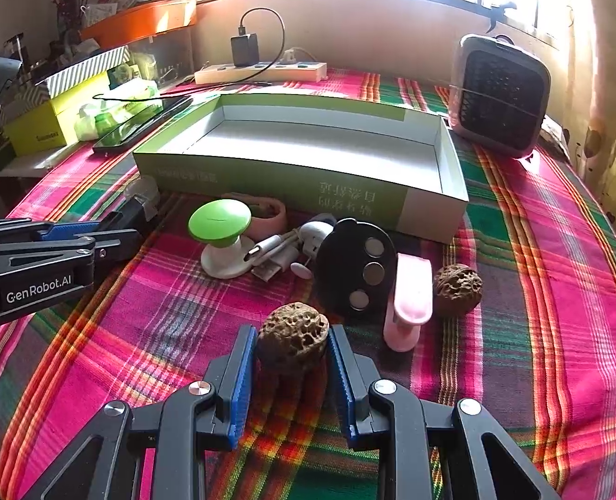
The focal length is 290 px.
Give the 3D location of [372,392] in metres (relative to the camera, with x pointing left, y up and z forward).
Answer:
(-0.019, -0.041, 0.075)

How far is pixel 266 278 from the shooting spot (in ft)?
0.478

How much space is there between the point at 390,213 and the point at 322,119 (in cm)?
16.2

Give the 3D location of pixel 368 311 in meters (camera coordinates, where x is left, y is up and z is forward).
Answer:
(-0.029, -0.029, 0.132)

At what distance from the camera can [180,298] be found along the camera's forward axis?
0.465 feet

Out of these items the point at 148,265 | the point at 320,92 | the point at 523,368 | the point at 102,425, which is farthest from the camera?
the point at 320,92

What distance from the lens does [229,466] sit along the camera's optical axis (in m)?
0.086

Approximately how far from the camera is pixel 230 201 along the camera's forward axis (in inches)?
5.94

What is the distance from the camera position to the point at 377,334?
12.9 cm

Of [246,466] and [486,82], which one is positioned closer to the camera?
[246,466]

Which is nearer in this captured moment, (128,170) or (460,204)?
(460,204)

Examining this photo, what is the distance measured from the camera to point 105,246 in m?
0.129

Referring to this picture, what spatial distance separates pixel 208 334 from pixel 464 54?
0.347m

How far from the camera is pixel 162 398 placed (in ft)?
0.340

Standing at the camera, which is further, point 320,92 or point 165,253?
point 320,92

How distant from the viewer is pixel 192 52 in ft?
1.863

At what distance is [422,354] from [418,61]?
601 millimetres

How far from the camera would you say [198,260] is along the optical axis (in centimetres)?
16.0

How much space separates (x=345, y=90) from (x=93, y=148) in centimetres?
37.9

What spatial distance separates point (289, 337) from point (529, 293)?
0.508 feet

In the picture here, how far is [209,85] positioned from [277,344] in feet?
1.718

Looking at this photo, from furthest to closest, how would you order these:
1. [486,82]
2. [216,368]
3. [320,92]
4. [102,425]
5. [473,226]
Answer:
[320,92] > [486,82] > [473,226] > [216,368] > [102,425]

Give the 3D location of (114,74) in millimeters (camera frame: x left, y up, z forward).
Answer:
(451, 432, 475)
